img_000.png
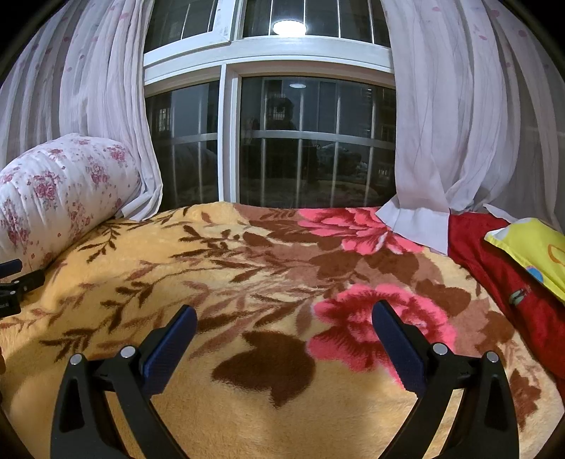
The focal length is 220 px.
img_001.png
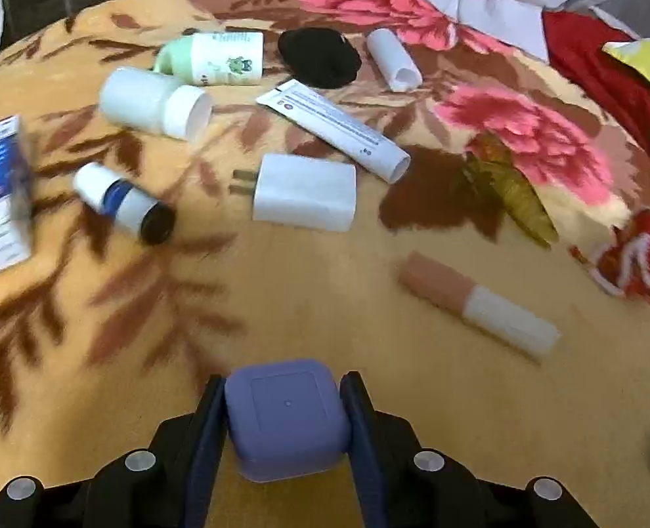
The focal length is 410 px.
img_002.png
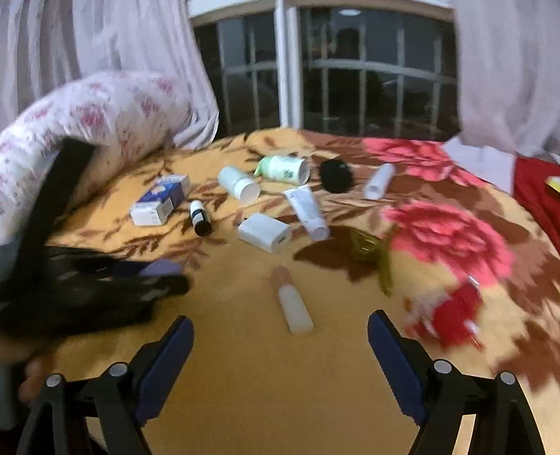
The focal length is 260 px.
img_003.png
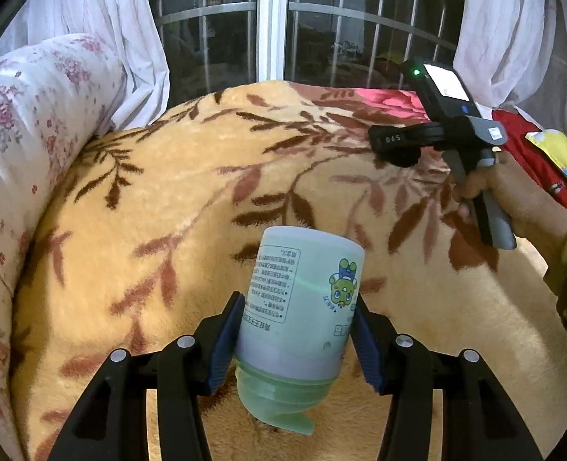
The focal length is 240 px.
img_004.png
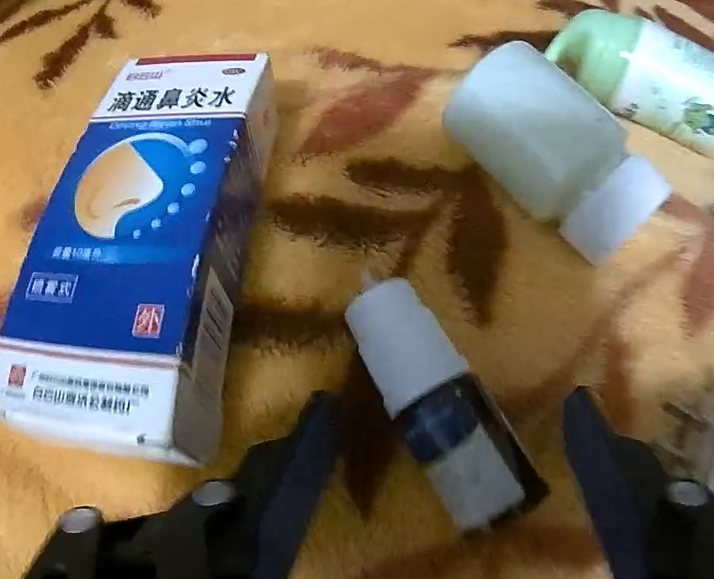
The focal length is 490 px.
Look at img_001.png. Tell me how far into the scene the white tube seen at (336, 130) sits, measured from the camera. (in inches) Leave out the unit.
9.8

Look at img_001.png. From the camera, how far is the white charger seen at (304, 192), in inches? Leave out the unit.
8.0

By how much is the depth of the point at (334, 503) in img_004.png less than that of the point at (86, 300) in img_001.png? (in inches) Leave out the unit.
2.0

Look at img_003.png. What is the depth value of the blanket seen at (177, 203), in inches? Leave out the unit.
8.8

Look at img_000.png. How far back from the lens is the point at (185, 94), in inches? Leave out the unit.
21.2

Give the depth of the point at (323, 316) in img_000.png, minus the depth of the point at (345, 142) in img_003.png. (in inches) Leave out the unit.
-2.5

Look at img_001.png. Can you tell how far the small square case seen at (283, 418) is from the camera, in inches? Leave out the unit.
3.8

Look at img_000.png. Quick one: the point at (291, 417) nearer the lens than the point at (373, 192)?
Yes

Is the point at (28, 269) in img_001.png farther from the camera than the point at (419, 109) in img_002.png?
No

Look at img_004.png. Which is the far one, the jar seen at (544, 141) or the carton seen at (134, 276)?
jar

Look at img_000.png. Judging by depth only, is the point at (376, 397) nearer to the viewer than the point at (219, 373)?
Yes

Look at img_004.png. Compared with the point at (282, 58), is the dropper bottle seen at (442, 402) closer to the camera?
Yes

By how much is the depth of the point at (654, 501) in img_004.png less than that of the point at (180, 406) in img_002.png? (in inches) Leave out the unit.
2.1

